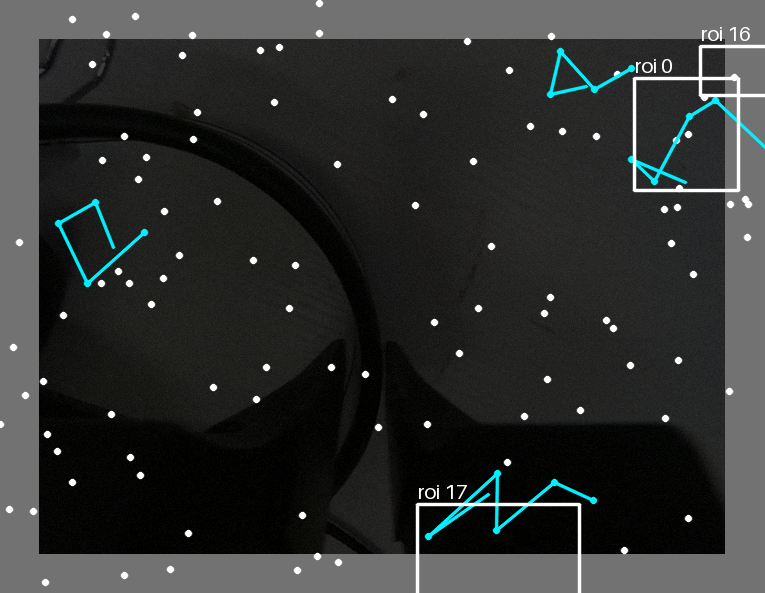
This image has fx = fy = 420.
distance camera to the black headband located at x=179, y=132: 0.120 m
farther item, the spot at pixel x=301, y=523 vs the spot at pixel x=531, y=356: the spot at pixel x=531, y=356
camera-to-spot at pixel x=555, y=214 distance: 0.135 m
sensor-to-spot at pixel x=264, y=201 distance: 0.142 m
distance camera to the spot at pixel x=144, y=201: 0.146 m
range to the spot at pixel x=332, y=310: 0.154 m
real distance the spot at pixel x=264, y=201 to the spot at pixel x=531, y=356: 0.109 m
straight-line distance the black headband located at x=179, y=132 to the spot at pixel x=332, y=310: 0.074 m
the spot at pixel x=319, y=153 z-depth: 0.135 m
